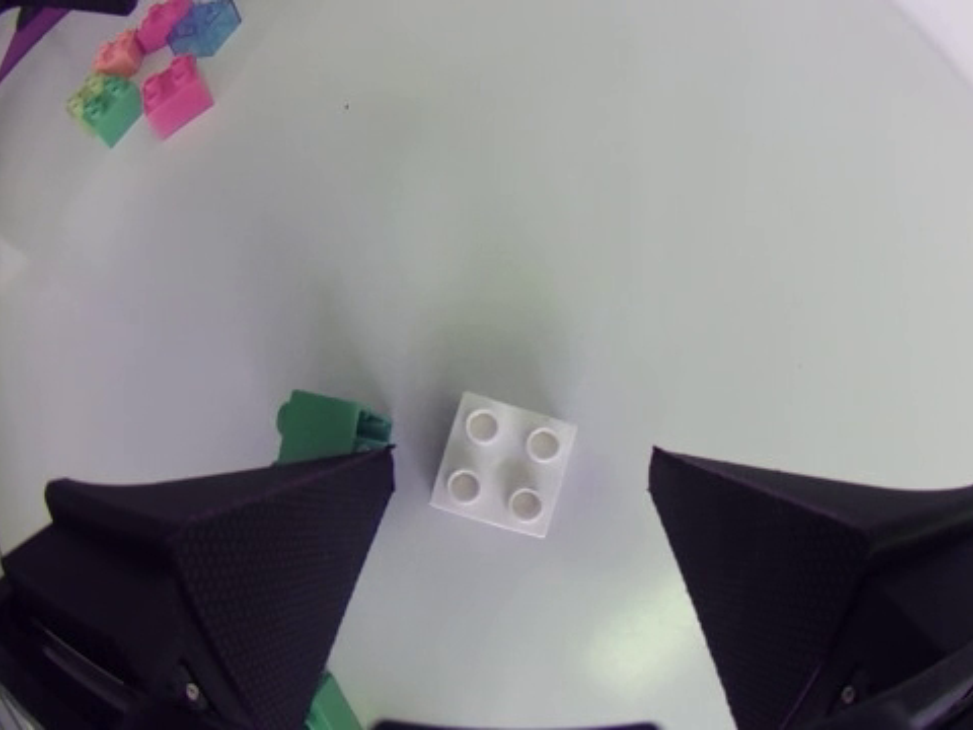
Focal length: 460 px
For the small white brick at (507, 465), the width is 0.032 metres.
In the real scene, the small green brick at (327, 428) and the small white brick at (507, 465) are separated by 0.046 metres, point to point.
